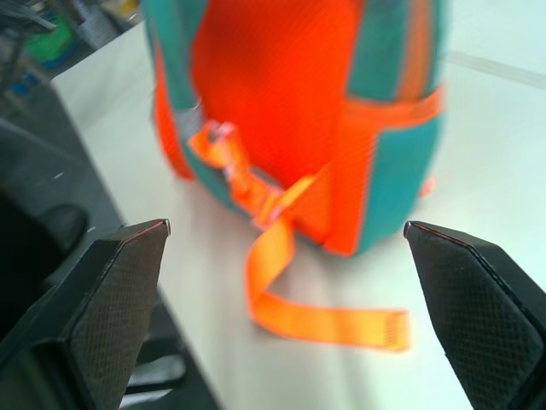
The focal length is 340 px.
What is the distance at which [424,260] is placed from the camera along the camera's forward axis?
0.305ft

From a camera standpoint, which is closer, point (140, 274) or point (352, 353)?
point (140, 274)

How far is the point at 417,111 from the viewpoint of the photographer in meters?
0.15

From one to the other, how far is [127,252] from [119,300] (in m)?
0.01

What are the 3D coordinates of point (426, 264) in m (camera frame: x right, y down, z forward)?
(0.043, 0.016, 0.091)

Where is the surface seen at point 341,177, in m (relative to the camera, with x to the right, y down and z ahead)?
(0.037, -0.014, 0.172)

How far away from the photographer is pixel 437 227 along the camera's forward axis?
0.303 feet

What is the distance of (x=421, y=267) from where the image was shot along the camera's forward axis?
0.10 meters

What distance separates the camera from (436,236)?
0.09 m

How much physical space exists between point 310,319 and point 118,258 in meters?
0.17

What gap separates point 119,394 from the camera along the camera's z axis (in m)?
0.07

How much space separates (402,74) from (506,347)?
0.12 metres

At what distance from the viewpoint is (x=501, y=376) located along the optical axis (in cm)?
6.2

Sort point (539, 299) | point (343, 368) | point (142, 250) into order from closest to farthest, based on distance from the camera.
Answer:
1. point (539, 299)
2. point (142, 250)
3. point (343, 368)

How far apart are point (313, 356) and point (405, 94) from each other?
0.16 metres

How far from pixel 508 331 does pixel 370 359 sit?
0.15m

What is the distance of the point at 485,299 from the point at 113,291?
0.07 meters

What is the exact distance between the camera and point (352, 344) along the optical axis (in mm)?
206

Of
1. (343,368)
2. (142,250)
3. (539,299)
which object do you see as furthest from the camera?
(343,368)

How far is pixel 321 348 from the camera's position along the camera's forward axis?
21.2 cm

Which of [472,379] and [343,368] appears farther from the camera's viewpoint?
[343,368]

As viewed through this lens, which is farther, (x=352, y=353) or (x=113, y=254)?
(x=352, y=353)

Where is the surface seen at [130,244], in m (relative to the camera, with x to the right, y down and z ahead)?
(-0.031, 0.009, 0.076)
